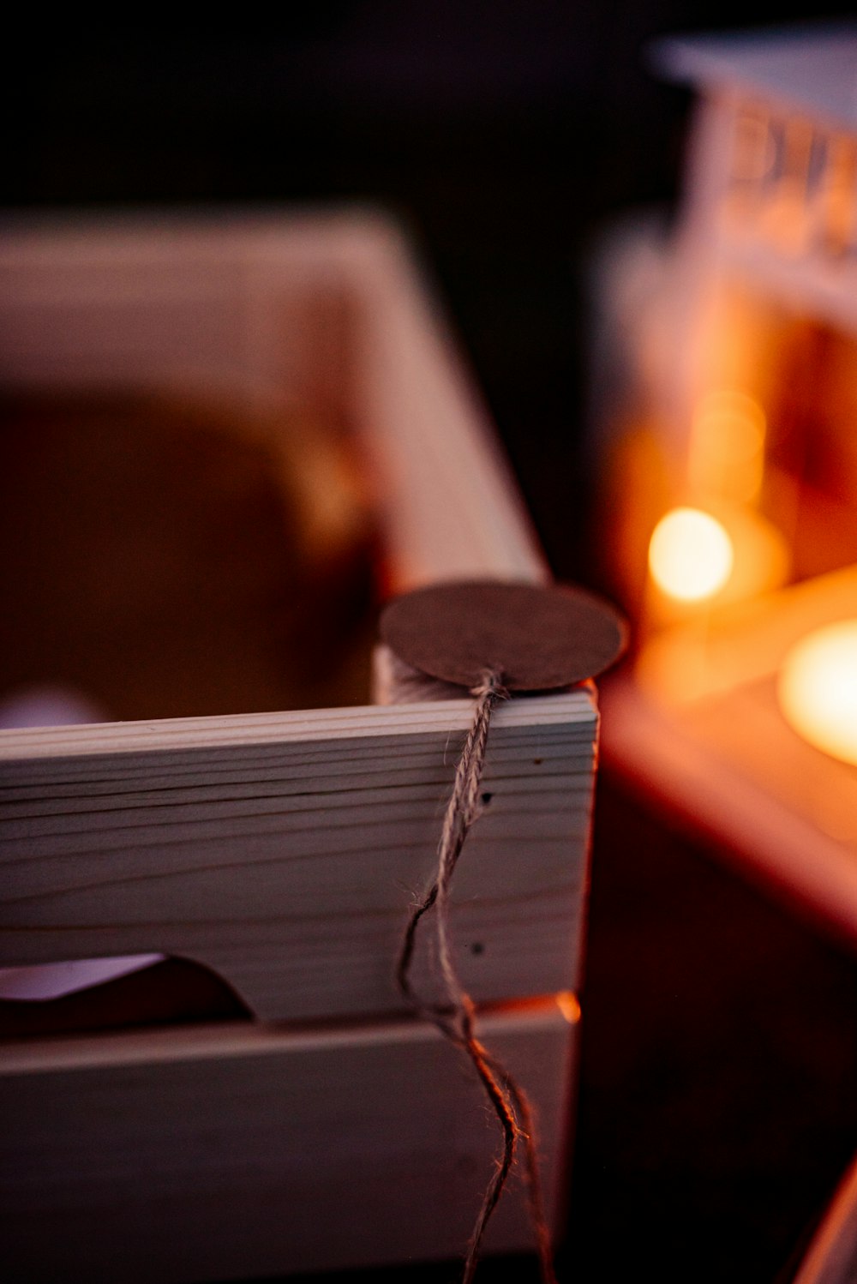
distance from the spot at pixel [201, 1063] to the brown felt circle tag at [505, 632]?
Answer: 11.2 centimeters.
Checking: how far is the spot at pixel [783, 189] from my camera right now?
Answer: 46.0 centimeters.
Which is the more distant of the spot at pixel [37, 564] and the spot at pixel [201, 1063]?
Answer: The spot at pixel [37, 564].
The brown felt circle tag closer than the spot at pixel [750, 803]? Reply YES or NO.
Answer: YES.
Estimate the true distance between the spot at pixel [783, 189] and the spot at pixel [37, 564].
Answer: 24.7 centimeters.
